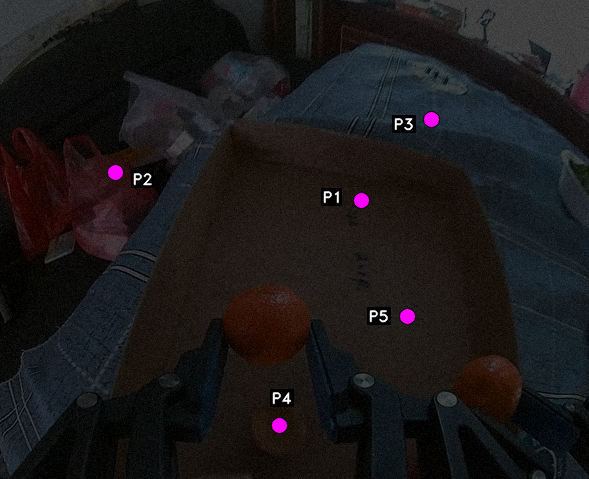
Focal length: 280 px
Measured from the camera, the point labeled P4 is 105 millimeters away.
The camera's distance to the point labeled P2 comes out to 521 millimeters.
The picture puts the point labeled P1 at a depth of 216 millimeters.
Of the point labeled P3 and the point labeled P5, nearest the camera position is the point labeled P5.
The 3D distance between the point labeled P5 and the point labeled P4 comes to 102 millimeters.
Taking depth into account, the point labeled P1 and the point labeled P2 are 551 millimeters apart.
